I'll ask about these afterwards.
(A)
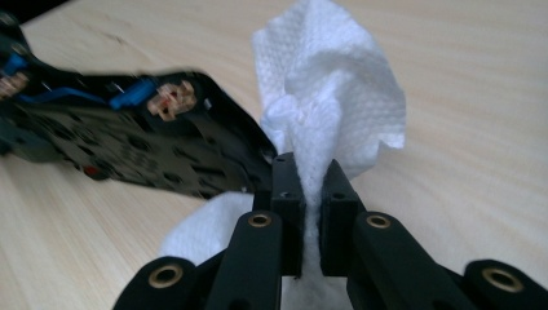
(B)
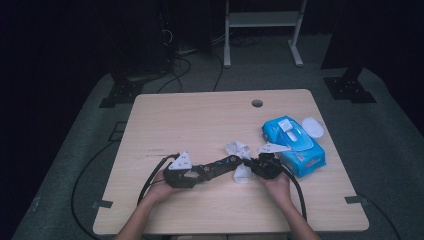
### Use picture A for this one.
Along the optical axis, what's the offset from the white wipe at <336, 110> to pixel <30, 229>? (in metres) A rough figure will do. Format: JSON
{"value_m": 0.06}

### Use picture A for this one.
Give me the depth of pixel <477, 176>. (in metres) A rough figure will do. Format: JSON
{"value_m": 0.13}

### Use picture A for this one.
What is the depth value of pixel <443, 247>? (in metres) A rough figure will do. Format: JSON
{"value_m": 0.11}

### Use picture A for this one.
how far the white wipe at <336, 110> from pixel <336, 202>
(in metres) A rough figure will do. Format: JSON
{"value_m": 0.03}

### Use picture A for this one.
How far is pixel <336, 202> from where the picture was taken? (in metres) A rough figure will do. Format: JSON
{"value_m": 0.07}

